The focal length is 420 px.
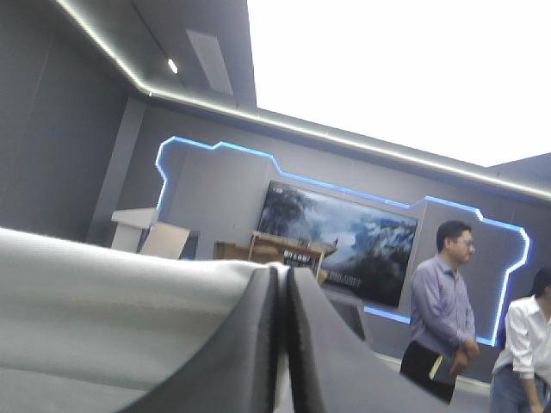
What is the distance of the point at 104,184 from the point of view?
5412 mm

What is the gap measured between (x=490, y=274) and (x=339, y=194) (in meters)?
2.11

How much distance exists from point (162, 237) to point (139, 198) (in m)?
0.89

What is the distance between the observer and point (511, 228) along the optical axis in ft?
18.13

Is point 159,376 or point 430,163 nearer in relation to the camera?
point 159,376

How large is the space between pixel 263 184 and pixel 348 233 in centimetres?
126.6

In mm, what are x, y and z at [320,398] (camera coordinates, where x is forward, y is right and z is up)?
(62, 7, -31)

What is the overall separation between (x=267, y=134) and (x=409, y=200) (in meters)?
2.06

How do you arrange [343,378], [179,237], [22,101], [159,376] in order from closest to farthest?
[343,378]
[159,376]
[22,101]
[179,237]

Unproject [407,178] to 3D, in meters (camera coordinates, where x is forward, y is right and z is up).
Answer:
(5.653, 1.767, 0.108)

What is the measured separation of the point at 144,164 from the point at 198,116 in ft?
3.09

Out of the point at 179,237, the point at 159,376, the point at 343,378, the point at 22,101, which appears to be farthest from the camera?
the point at 179,237

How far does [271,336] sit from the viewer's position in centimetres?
9.3

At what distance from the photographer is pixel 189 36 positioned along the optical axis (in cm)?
363.1

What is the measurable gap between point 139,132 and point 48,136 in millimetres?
1570

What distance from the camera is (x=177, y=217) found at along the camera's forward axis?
17.514ft

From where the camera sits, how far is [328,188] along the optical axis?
18.273ft

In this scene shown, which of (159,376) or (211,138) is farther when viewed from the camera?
(211,138)

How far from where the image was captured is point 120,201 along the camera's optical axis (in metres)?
5.37

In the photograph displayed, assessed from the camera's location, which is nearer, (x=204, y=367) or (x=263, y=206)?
(x=204, y=367)

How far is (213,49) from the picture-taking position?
3.78 m

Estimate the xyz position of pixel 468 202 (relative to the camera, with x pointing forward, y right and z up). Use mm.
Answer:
(5611, 2547, -210)

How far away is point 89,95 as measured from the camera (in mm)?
4569
